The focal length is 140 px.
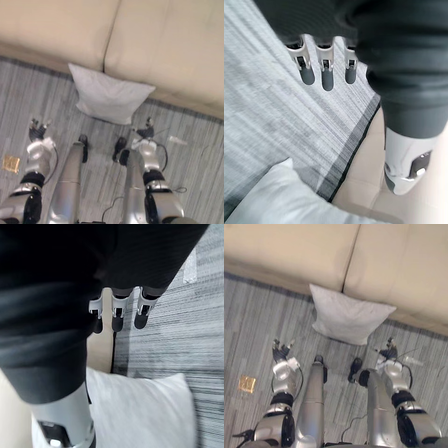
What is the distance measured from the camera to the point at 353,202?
14.78 inches

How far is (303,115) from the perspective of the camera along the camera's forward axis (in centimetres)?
49.0

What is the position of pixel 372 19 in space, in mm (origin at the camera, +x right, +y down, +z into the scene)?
(13, -33, 50)

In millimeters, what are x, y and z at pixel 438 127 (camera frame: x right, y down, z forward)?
(47, 7, 60)

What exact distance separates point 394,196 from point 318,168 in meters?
0.26

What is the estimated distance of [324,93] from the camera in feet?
1.84

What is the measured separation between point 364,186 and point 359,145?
0.831 ft

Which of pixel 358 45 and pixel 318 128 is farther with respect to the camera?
pixel 318 128

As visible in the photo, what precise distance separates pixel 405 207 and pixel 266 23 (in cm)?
62.1

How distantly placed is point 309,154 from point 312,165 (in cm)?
3.7

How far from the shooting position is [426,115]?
0.06m

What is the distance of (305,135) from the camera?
1.575ft

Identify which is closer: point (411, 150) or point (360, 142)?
point (411, 150)

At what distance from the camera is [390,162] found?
0.266 ft

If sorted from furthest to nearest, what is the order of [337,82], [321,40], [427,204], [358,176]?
[337,82] > [358,176] > [427,204] > [321,40]

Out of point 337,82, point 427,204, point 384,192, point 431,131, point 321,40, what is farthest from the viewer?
point 337,82

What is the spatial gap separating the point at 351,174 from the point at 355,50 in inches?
18.03

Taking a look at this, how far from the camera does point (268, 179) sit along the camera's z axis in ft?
1.12

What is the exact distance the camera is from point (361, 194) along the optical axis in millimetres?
376

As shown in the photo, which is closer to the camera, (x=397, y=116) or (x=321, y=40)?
(x=397, y=116)

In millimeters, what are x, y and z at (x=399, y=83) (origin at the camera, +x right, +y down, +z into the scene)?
(26, -12, 56)

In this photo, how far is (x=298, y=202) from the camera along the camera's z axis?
0.911 ft

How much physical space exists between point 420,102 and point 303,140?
0.45m
